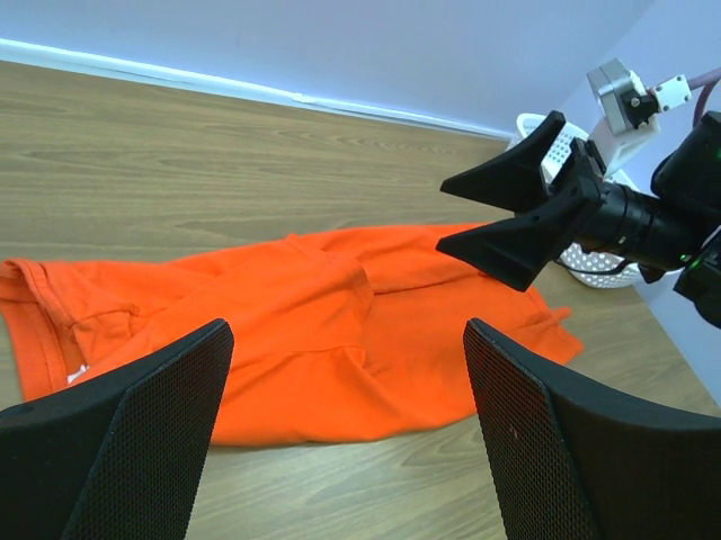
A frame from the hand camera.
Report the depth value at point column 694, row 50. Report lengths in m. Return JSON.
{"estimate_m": 0.702}
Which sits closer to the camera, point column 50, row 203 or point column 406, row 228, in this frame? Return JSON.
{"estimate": "point column 50, row 203"}
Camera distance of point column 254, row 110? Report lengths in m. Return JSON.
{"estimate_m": 0.614}
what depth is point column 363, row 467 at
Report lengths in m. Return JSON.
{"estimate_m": 0.391}
